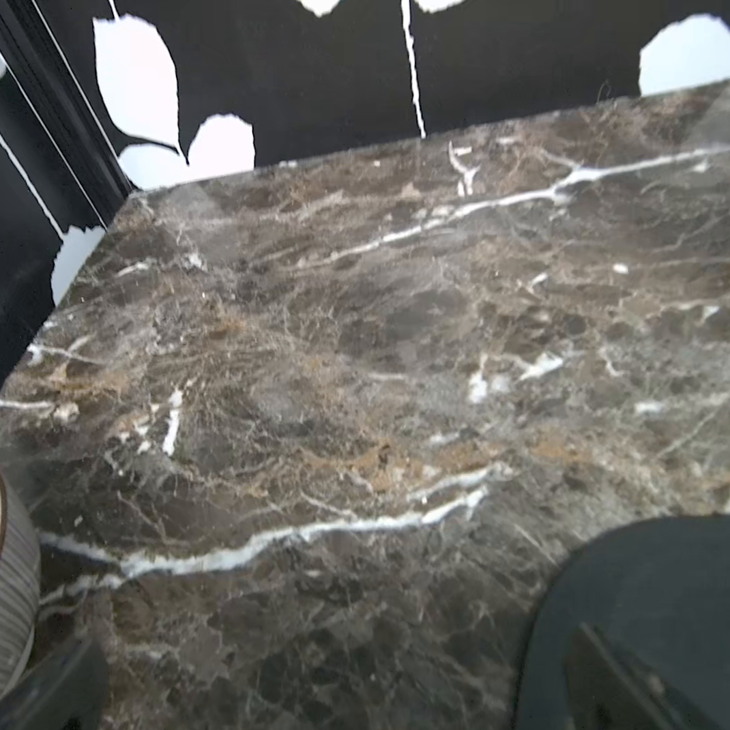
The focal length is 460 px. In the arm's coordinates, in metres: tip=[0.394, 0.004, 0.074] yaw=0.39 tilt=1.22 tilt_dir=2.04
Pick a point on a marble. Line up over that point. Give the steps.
Marble: at (381, 368)
Where the gripper would land: (369, 720)
Gap right in the image: about 0.016 m
Gap up in the image: about 0.137 m
Image right, in the arm's axes = (cos(yaw), sin(yaw)) = (cos(0.39), sin(0.39)) = (0.925, 0.380)
Image up, in the arm's axes = (-sin(yaw), cos(yaw)) = (-0.380, 0.925)
Move = gap right * image right + gap up * image up = 0.016 * (0.925, 0.380) + 0.137 * (-0.380, 0.925) = (-0.037, 0.133) m
New position = tip + move = (0.394, 0.004) + (-0.037, 0.133) = (0.357, 0.137) m
Length of the move = sqrt((-0.037)^2 + 0.133^2) = 0.138 m
Lined up before moving (within 0.02 m)? 0.138 >= 0.02, so no
